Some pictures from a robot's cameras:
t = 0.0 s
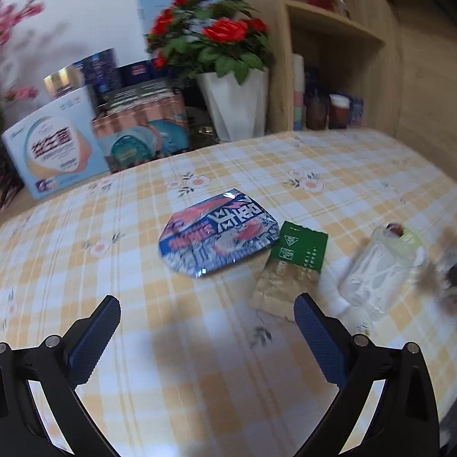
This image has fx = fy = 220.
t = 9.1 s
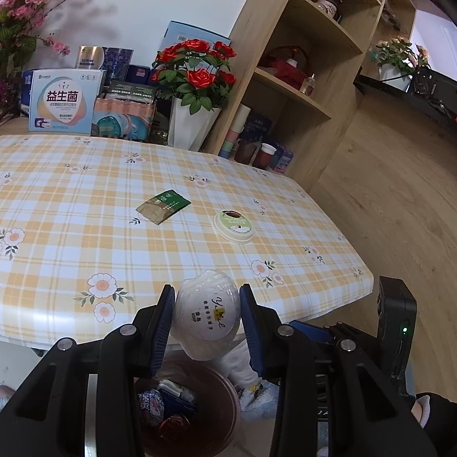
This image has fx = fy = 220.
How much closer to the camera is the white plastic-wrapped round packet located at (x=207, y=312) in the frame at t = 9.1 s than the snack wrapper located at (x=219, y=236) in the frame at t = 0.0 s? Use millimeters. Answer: 98 mm
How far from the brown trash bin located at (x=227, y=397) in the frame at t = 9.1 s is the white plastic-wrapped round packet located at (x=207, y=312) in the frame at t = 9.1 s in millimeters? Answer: roughly 441 mm
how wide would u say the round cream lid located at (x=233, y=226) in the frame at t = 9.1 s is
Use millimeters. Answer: roughly 84 mm
